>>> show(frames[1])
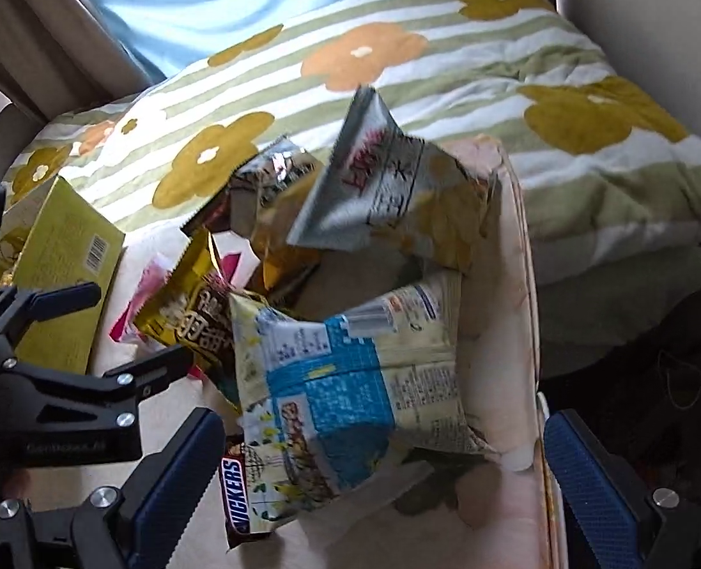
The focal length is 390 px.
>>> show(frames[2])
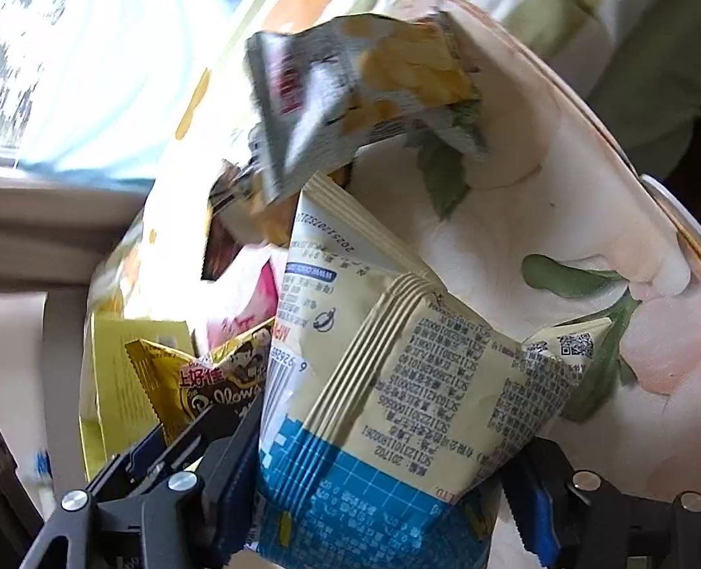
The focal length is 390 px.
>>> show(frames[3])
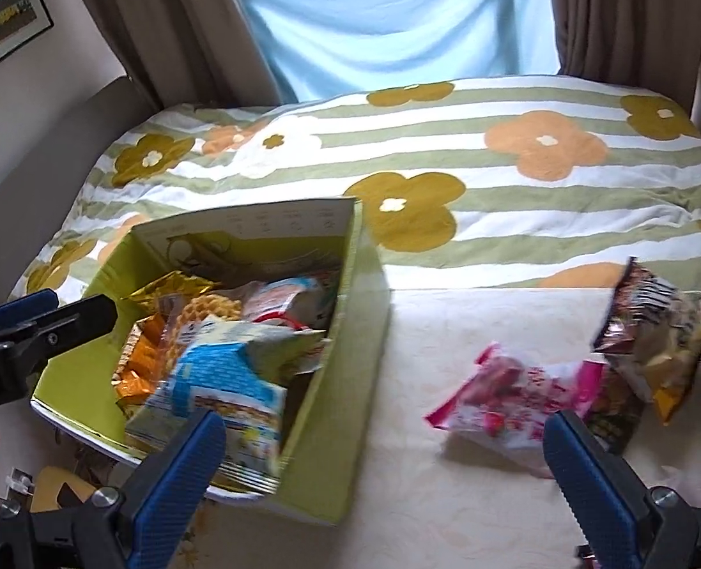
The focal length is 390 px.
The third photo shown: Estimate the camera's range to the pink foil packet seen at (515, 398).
26.9 centimeters

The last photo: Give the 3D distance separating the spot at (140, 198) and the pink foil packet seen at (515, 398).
110.3 centimeters

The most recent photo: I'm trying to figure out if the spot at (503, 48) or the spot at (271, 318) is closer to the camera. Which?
the spot at (271, 318)

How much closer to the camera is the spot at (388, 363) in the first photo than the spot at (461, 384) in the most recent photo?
15.2 centimeters

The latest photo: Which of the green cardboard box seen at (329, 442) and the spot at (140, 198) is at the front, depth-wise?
the green cardboard box seen at (329, 442)

